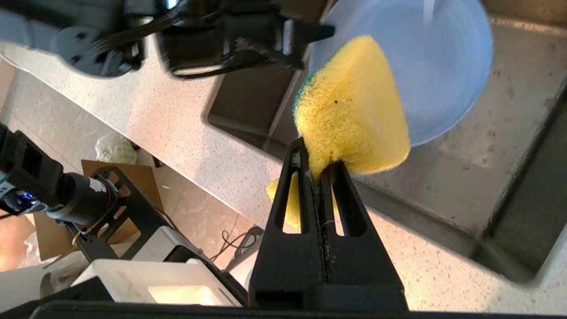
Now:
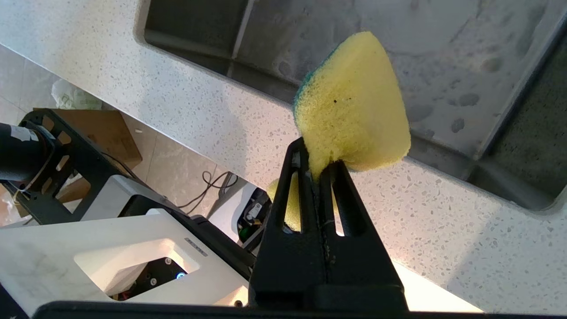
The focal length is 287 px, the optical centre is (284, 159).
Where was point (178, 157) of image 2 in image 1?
[198, 215]
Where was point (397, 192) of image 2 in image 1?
[405, 258]
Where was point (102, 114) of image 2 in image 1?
[135, 169]
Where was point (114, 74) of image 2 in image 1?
[179, 145]
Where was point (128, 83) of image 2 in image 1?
[190, 153]
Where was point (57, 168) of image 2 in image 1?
[115, 216]
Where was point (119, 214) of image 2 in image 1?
[163, 261]
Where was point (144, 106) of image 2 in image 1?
[200, 172]
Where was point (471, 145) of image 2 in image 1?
[473, 225]
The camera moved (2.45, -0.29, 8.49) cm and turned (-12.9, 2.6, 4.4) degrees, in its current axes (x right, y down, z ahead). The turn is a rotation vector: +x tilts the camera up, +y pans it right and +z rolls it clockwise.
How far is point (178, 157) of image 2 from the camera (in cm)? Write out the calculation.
In image 1: (198, 215)
Lens distortion: small
Corrected for the turn = (198, 215) rotated by (12.9, -2.6, -4.4) degrees = (188, 157)
Disparity in x = 188 - 178 = 10 px
Pixels from centre = 188 - 284 = -96 px
Depth = (focal length * move right - pixels from centre * move ahead) / disparity = (287 * 2.45 - (-96) * 8.49) / 10 = (703.15 - (-815.04)) / 10 = 1518.19 / 10 = 151.8 cm
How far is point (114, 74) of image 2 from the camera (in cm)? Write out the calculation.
In image 1: (179, 145)
Lens distortion: small
Corrected for the turn = (179, 145) rotated by (12.9, -2.6, -4.4) degrees = (157, 87)
Disparity in x = 157 - 114 = 43 px
Pixels from centre = 157 - 284 = -127 px
Depth = (focal length * move right - pixels from centre * move ahead) / disparity = (287 * 2.45 - (-127) * 8.49) / 43 = (703.15 - (-1078.23)) / 43 = 1781.38 / 43 = 41.4 cm
